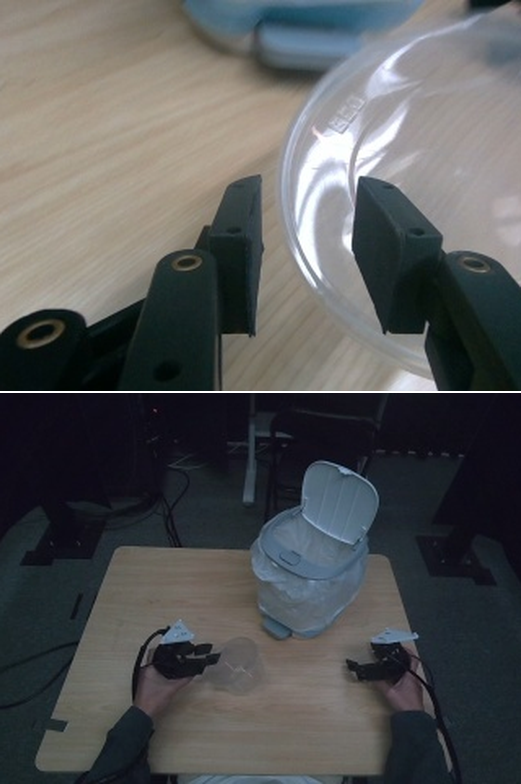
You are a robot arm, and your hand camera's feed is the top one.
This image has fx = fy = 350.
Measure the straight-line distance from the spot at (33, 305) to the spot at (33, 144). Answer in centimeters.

Straight line: 8.7 cm.

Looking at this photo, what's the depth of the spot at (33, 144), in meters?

The spot at (33, 144) sits about 0.186 m away.

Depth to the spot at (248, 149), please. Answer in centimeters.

About 20.4 cm.

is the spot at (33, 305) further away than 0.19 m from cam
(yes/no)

No

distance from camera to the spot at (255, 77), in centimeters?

24.4 cm.

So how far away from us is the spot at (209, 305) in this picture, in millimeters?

I'd estimate 61 mm.

